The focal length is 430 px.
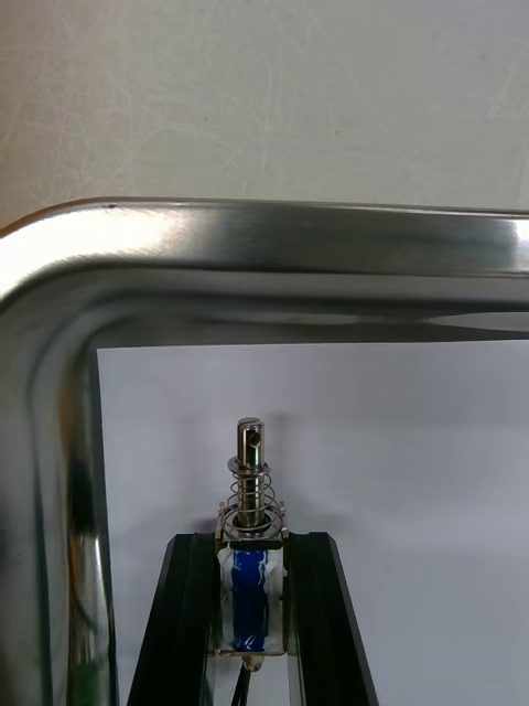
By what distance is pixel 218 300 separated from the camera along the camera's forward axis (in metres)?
0.092

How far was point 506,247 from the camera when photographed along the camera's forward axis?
0.078m

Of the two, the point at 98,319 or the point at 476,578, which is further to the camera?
the point at 476,578

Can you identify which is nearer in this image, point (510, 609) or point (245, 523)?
point (245, 523)

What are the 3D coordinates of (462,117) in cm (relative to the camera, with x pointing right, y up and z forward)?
(5.2, 5.6, 10.6)

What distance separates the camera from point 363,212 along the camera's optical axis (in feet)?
0.249

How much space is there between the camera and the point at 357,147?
105 millimetres

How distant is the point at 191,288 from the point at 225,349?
24 mm

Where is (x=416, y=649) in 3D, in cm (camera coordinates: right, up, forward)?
(4.5, -8.5, 11.8)

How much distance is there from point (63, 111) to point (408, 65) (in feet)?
0.273

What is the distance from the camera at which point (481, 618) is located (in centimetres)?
11.9

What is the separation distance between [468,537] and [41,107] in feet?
0.502

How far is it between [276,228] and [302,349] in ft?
0.129

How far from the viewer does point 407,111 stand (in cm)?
10.5

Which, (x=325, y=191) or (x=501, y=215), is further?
(x=325, y=191)

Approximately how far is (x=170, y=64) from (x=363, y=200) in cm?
5.6

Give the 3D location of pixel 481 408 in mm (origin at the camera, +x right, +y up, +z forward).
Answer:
(60, -17, 113)

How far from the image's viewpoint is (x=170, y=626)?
7.5 centimetres

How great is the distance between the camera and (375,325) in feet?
0.354

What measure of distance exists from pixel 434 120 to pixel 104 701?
0.170 metres

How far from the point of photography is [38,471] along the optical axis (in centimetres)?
9.5
